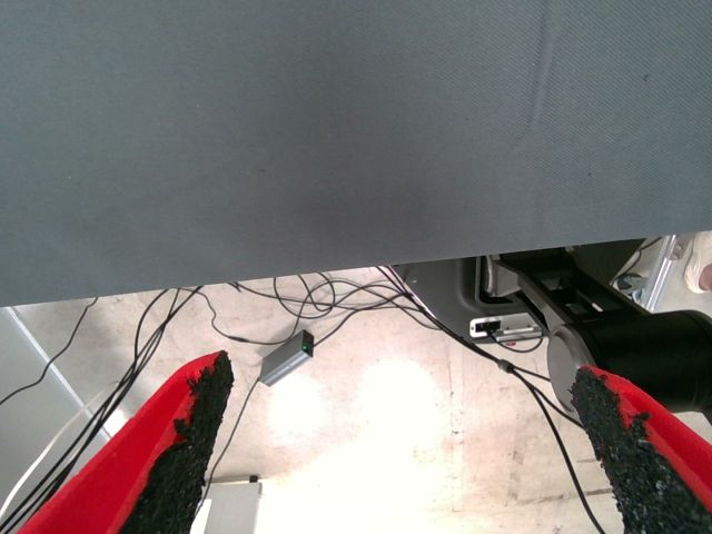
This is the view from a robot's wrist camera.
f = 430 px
Query: How far off is the surface at (243, 99) from the surface at (645, 97)?
Result: It's about 0.6 feet.
Query: How far off is the surface at (332, 427) from the surface at (277, 238)?
Result: It's about 5.7 feet.
Query: How far off is the surface at (124, 322) from the surface at (477, 422)?
Result: It's about 4.7 feet.
Query: Please report the distance between the lens and the surface at (477, 422).
Result: About 6.0 feet from the camera.
